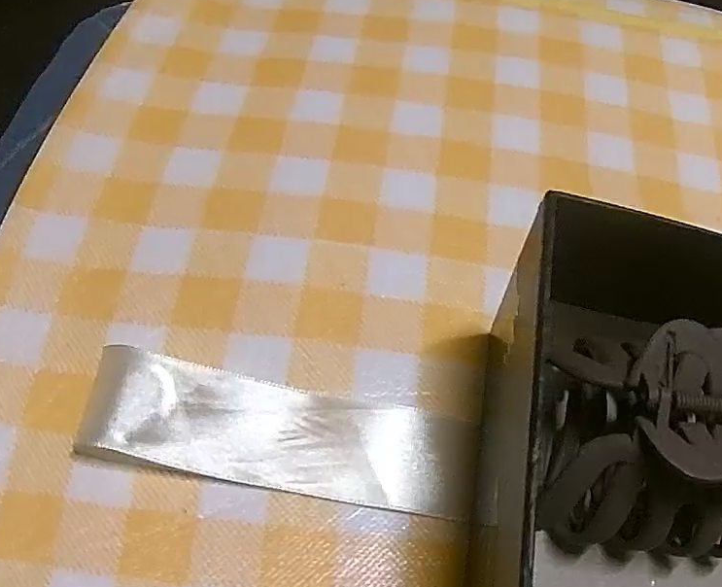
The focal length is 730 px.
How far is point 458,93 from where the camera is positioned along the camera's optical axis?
0.295 m

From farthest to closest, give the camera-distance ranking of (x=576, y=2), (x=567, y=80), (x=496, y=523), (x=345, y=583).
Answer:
(x=576, y=2), (x=567, y=80), (x=345, y=583), (x=496, y=523)

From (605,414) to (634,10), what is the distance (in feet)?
0.836

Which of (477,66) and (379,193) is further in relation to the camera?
(477,66)

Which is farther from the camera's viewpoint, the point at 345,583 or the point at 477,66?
the point at 477,66

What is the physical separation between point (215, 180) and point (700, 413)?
0.592 ft

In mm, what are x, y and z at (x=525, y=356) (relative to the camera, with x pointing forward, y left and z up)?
(155, -36, -13)

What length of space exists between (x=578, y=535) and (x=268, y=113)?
195 millimetres

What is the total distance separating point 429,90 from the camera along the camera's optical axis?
295 millimetres

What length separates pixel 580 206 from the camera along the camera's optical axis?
0.174 m

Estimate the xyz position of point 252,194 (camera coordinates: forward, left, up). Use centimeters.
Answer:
(25.6, 3.9, 3.6)

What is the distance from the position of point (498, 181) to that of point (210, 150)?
0.108 metres

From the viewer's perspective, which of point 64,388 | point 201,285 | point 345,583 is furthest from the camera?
point 201,285

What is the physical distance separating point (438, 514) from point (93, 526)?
97 mm

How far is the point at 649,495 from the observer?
16.8cm

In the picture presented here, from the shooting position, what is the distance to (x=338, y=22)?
1.044 feet

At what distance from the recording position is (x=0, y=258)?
0.227m

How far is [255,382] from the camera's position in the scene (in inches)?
8.38

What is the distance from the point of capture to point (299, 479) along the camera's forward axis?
0.196 metres

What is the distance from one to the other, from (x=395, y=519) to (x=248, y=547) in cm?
4.1

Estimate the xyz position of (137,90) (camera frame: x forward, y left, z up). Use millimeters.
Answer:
(279, 92, 85)

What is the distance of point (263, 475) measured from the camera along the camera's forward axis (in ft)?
0.643

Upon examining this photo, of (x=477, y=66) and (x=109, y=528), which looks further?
(x=477, y=66)
